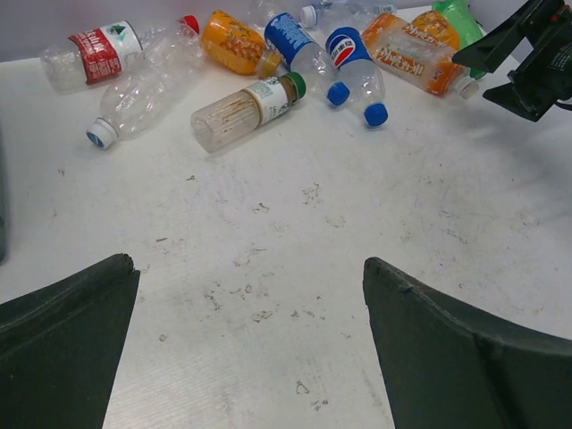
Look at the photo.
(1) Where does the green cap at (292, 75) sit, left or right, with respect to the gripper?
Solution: right
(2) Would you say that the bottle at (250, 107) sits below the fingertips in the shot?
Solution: no
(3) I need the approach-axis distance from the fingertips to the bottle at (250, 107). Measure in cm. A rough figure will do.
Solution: 34
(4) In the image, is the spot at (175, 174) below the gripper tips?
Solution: no
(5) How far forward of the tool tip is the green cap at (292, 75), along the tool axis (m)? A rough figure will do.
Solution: 0.41
